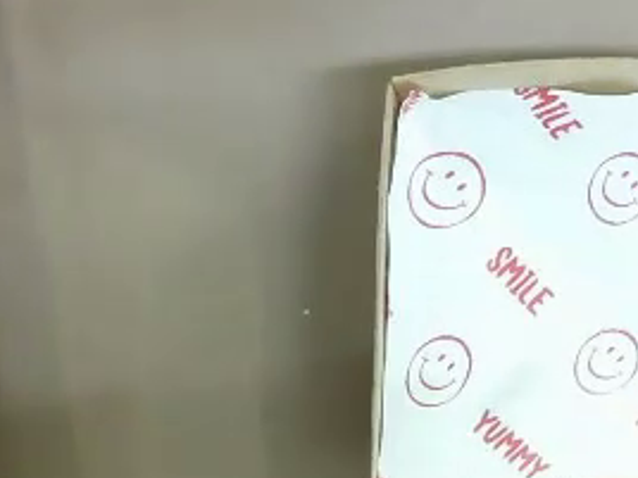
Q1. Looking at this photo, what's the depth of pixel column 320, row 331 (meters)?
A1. roughly 0.198 meters

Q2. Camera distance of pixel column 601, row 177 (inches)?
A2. roughly 7.7 inches

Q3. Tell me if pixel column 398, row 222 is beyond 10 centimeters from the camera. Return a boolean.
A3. true

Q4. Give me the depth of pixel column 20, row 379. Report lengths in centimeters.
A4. roughly 19.2 centimeters

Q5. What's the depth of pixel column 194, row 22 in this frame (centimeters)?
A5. roughly 17.9 centimeters

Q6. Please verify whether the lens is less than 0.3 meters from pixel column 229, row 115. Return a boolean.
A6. true

